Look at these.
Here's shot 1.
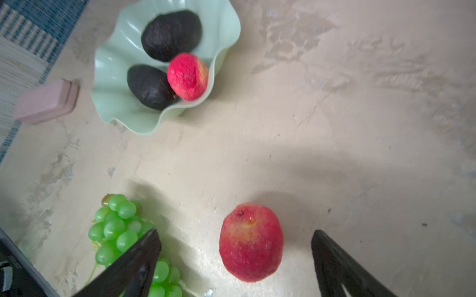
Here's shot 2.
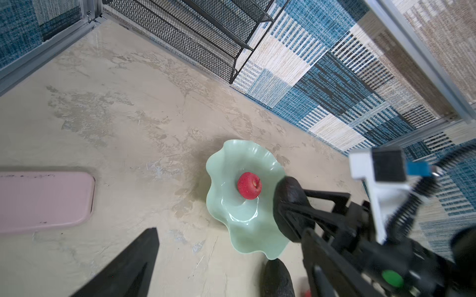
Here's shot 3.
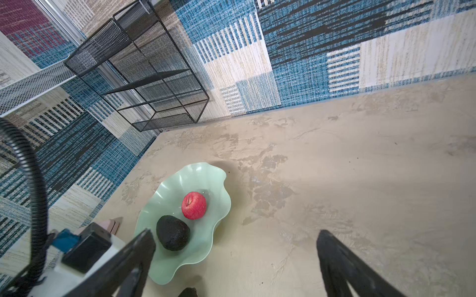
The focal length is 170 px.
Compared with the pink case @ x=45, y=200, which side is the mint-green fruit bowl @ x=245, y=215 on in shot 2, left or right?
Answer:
right
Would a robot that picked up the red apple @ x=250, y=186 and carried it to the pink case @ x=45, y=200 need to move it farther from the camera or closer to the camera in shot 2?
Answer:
closer
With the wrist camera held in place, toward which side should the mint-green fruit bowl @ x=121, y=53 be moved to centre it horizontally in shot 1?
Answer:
right
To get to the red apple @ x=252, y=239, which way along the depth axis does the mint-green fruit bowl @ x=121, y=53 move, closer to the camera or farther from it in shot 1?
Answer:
closer
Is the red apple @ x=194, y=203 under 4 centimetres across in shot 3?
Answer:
No.
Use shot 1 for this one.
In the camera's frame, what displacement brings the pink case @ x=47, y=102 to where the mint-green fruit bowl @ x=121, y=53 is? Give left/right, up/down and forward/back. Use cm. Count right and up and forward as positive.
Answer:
20.3, 5.8, -7.2
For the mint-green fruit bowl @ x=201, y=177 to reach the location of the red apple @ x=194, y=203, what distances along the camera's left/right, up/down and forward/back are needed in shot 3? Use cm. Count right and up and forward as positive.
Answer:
-0.1, -4.0, -6.3
